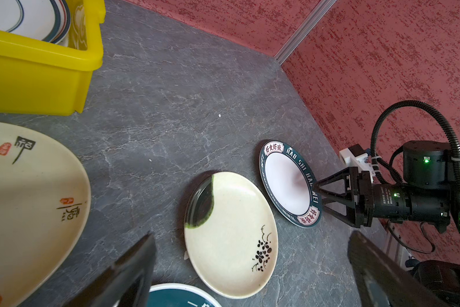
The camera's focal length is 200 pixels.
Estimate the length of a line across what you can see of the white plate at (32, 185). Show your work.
True size ≈ 12.9 cm
Edge pixels: (33, 130), (33, 291)
Apparent size = 291 - 130 = 161 px
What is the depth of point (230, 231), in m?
0.28
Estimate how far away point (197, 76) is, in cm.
42.9
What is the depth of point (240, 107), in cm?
47.1
